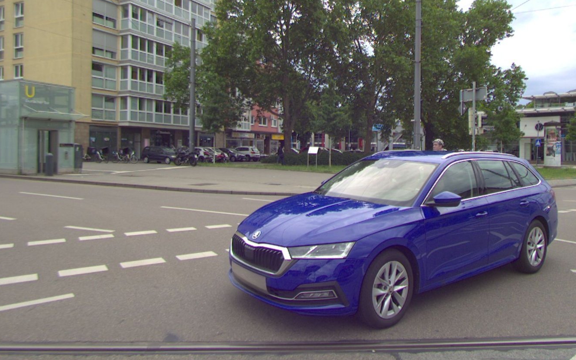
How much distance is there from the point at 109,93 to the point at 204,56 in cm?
903

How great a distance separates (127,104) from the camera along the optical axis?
129 ft

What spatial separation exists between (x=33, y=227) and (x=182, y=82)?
2895 cm

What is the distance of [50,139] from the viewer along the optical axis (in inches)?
859

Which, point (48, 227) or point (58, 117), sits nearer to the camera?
point (48, 227)

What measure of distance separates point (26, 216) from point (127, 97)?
32.6m

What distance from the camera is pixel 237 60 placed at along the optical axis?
3693 cm

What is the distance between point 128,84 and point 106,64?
2447 mm

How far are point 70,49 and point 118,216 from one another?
3209 centimetres

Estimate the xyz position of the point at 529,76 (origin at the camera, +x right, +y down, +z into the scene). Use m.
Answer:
(24.02, -9.86, 41.15)

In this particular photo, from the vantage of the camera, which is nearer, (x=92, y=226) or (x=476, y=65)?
(x=92, y=226)

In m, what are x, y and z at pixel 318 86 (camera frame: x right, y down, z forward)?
(2.82, -8.11, 38.19)

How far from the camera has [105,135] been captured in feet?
128

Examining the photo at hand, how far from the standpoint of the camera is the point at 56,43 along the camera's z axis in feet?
120

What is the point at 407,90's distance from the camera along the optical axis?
41033 mm

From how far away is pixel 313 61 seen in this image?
40772mm

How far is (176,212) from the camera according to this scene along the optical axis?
979cm

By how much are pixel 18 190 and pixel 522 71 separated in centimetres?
4291

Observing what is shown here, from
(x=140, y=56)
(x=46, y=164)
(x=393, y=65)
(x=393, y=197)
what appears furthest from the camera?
(x=140, y=56)

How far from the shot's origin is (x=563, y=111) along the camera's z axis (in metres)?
61.4

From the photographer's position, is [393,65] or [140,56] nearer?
[393,65]

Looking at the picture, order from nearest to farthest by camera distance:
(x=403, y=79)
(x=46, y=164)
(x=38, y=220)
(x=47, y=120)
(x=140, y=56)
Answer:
(x=38, y=220) < (x=46, y=164) < (x=47, y=120) < (x=403, y=79) < (x=140, y=56)

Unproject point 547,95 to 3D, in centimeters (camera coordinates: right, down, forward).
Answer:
(4133, -1287, 6575)
